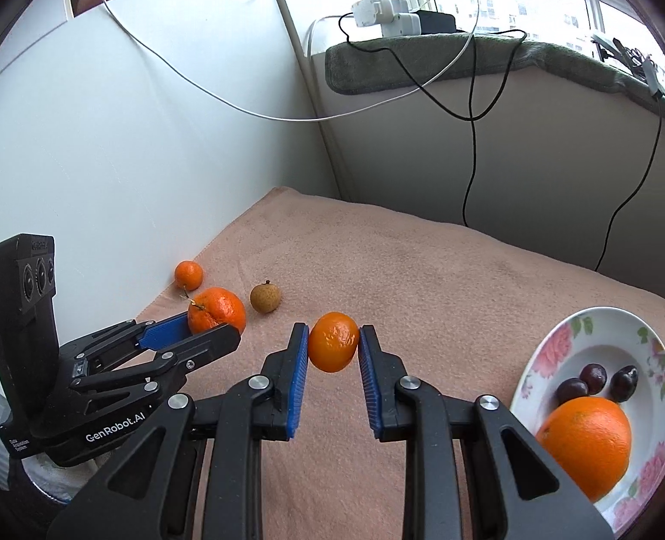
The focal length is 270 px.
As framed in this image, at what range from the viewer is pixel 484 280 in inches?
7.95

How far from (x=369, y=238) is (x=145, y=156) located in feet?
0.900

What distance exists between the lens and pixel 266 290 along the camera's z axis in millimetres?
236

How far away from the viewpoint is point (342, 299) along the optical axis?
0.233 metres

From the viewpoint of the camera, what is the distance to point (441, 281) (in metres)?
0.213

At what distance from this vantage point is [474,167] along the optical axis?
0.307 m

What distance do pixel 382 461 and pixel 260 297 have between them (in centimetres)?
16.9

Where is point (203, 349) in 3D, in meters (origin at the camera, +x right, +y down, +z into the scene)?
(-0.071, 0.044, 0.130)

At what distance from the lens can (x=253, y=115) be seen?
12.77 inches

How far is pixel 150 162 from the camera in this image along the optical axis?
23.4 centimetres

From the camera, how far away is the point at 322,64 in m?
0.331

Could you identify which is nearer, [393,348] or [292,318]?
[393,348]

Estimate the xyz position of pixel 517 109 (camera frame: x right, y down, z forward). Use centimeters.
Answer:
(22.3, -19.0, 21.5)

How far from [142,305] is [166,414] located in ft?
0.958

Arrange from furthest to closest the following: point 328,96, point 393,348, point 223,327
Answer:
point 328,96 > point 393,348 > point 223,327

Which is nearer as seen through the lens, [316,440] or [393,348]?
[316,440]

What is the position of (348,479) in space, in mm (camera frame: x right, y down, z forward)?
(10, 135, 131)

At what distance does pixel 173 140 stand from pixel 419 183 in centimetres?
36.0

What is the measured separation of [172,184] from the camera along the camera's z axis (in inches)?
10.54

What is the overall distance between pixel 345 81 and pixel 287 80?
3.80 inches

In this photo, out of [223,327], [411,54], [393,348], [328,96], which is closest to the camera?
[223,327]

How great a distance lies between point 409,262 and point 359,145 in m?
0.273

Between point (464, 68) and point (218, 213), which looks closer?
point (464, 68)
